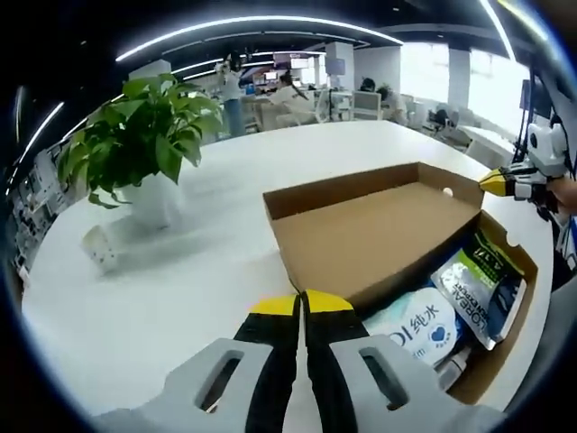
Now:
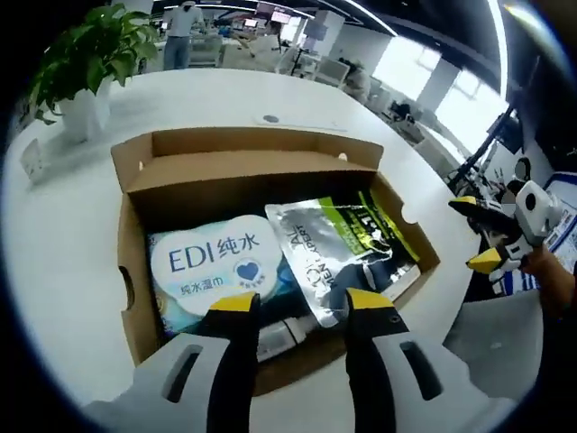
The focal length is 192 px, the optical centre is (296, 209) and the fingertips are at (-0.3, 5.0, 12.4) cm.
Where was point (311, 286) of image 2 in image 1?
[476, 326]
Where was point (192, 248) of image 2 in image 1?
[392, 335]
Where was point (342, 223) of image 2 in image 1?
[476, 267]
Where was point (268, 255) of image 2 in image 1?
[446, 316]
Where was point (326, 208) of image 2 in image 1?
[464, 261]
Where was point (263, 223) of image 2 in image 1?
[435, 292]
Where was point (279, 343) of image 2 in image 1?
[451, 377]
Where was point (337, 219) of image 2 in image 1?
[472, 266]
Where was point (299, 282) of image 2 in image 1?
[470, 326]
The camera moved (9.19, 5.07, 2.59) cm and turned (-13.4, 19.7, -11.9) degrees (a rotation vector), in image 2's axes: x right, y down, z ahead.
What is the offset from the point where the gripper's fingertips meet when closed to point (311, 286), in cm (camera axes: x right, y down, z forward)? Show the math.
Same point in image 1: (476, 326)
Lens distortion: too large to triangulate
Depth ≈ 13.8 cm
Right of the camera ≈ 1.1 cm
Down from the camera ≈ 5.9 cm
Offset = (right, down, depth) - fingertips = (1.1, 5.9, 13.8) - (-0.3, 5.0, 12.4) = (1.4, 0.9, 1.4) cm
Between the fingers? maybe
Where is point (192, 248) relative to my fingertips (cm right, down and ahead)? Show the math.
Same point in image 1: (392, 335)
Lens distortion: too large to triangulate
Depth ≈ 13.1 cm
Right of the camera ≈ -8.1 cm
Down from the camera ≈ 3.1 cm
Offset = (right, down, depth) - fingertips = (-8.1, 3.1, 13.1) - (-0.3, 5.0, 12.4) = (-7.8, -1.9, 0.7) cm
Between the fingers? no
